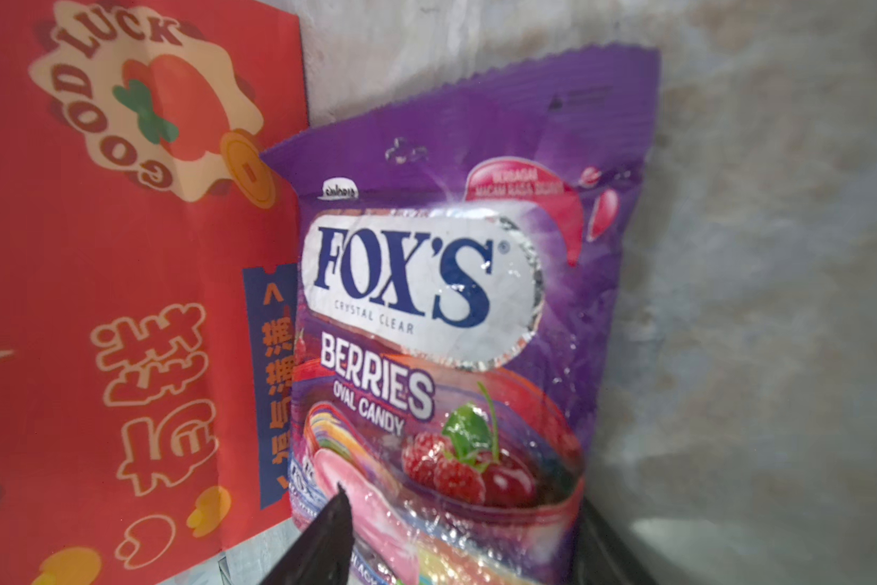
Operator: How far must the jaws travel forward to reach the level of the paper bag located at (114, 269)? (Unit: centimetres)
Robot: 3.7 cm
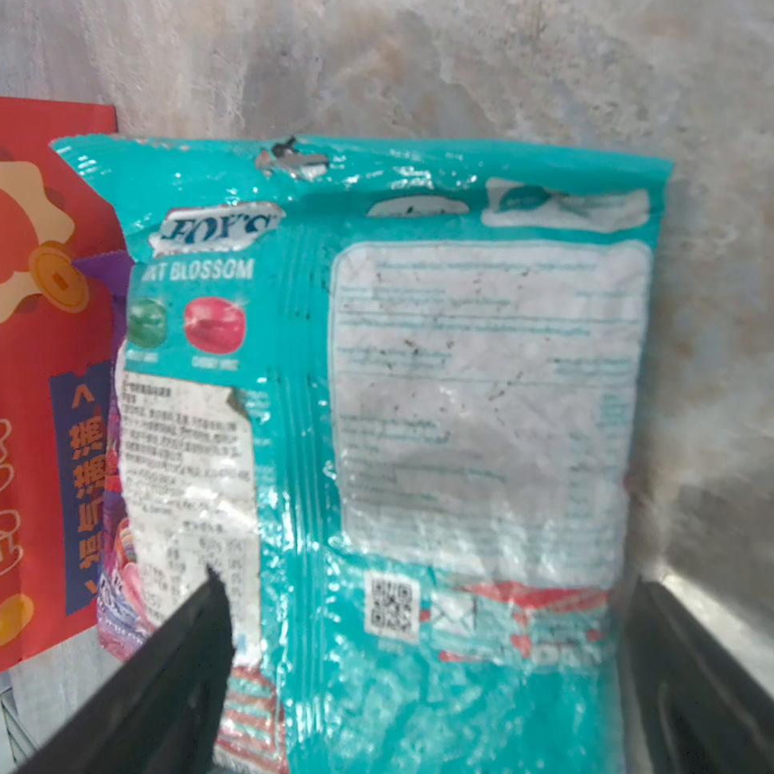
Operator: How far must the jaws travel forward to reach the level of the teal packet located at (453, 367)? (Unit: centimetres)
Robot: 1.1 cm
